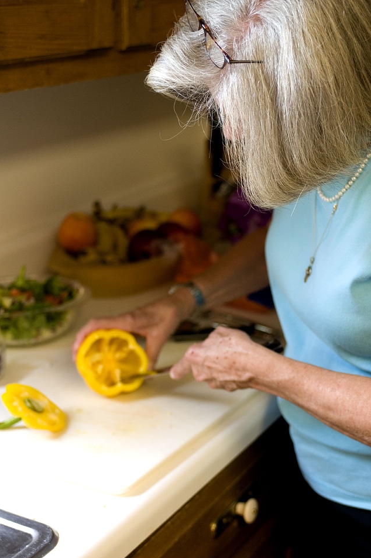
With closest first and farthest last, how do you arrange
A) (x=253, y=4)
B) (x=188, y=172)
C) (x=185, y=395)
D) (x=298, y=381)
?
1. (x=253, y=4)
2. (x=298, y=381)
3. (x=185, y=395)
4. (x=188, y=172)

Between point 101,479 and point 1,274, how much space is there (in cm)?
65

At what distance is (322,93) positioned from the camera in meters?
0.71

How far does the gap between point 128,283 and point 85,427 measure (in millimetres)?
507

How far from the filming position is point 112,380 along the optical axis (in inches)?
44.0

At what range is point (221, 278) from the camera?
1.29 metres

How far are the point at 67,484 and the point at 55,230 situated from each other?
0.75m

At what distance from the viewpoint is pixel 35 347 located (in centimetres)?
127

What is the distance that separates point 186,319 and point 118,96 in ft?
2.07

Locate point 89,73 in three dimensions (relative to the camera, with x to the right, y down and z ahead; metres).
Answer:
(-0.16, -0.34, 1.08)

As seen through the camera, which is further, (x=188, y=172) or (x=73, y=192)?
(x=188, y=172)

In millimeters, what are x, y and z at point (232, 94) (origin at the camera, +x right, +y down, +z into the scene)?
(54, -215, 760)

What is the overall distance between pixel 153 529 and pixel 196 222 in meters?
1.00

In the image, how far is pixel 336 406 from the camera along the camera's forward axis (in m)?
0.87

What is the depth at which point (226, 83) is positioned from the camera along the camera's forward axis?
2.52 feet

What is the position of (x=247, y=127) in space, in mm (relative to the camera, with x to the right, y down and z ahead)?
(73, -177, 765)

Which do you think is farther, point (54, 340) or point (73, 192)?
point (73, 192)

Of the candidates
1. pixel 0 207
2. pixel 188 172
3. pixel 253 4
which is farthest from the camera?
pixel 188 172

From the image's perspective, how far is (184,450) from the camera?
969 millimetres

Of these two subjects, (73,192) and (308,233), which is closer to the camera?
(308,233)

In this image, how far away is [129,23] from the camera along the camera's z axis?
1111mm

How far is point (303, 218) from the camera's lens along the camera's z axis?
3.38 ft

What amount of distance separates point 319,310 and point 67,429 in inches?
16.8
